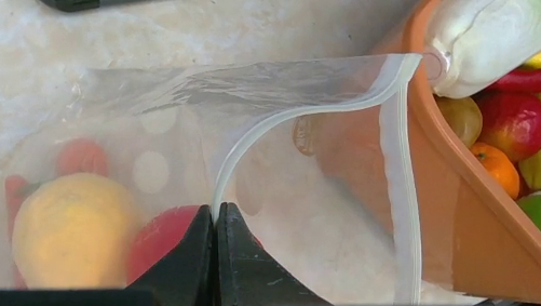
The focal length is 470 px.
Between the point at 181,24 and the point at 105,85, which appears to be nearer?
the point at 105,85

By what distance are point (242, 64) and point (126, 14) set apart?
11.6cm

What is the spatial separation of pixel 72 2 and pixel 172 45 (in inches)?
3.68

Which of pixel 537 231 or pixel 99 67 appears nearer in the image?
pixel 537 231

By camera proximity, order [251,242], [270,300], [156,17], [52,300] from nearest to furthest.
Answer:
[52,300] < [270,300] < [251,242] < [156,17]

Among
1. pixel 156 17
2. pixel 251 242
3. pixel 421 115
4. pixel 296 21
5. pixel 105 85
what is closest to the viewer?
pixel 251 242

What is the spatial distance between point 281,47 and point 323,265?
0.21m

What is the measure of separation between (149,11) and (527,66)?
36.0 cm

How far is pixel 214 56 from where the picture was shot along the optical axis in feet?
1.43

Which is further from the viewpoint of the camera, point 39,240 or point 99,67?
point 99,67

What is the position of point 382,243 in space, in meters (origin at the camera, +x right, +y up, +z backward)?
(0.106, -0.087, -0.462)

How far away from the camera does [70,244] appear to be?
0.24 m

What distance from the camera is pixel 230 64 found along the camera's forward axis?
1.448 feet

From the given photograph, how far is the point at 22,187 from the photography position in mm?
326

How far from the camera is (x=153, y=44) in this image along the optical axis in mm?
412

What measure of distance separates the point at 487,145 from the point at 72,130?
0.36 meters

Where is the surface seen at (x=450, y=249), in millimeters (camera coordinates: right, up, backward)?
(141, -76, -385)

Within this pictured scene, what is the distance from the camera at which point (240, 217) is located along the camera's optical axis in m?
0.14

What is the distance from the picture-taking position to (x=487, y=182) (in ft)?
0.99

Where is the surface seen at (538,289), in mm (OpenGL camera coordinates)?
(185, -95, -343)

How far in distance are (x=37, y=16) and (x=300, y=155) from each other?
0.26m

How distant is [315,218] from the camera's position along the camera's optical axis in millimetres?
439

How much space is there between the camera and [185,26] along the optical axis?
43.0 centimetres
